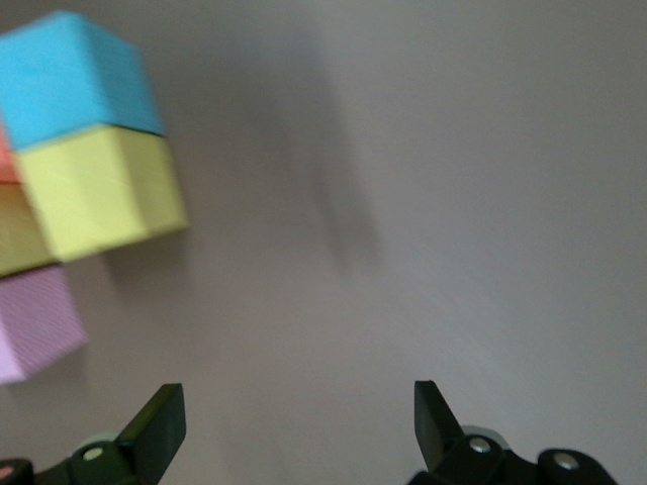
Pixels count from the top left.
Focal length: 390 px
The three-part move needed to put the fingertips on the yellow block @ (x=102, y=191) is 112 mm to the left, 82 mm up and 61 mm forward.
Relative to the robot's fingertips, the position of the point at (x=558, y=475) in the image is lower.
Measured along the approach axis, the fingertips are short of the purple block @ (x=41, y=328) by 102 mm.
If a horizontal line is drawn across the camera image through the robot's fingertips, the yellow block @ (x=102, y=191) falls above it.
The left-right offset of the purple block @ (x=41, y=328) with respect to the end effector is 182 mm to the left.
